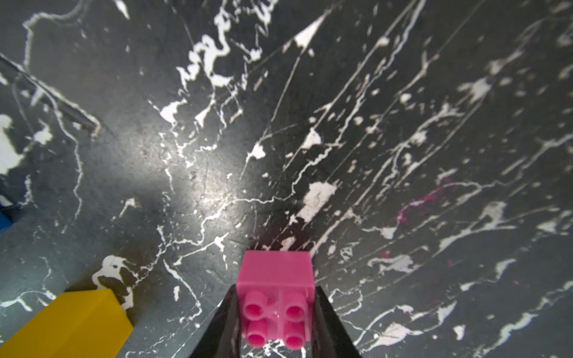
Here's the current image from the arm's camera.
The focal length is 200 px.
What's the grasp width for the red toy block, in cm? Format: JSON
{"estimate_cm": 3.1}
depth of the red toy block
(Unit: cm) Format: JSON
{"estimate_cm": 8.2}
